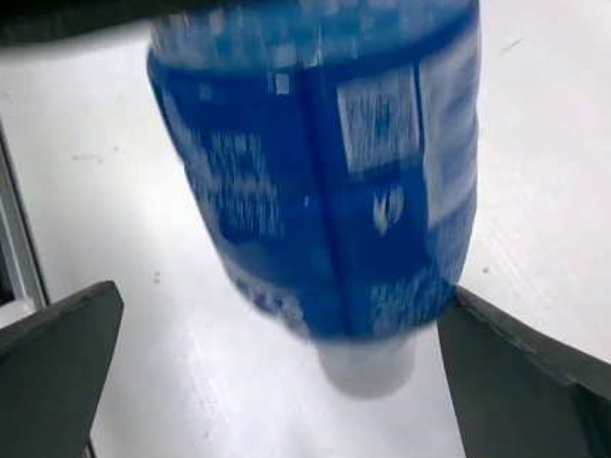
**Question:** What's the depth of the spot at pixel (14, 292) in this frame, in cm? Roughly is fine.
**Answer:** about 41 cm

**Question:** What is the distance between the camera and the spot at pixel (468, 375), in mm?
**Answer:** about 123 mm

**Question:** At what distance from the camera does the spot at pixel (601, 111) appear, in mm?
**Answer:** about 358 mm

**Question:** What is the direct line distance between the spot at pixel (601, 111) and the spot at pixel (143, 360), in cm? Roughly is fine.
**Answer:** about 35 cm

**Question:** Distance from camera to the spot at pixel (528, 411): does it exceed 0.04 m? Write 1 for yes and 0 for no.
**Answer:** 1

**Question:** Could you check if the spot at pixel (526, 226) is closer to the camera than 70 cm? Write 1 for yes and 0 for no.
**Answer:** 1

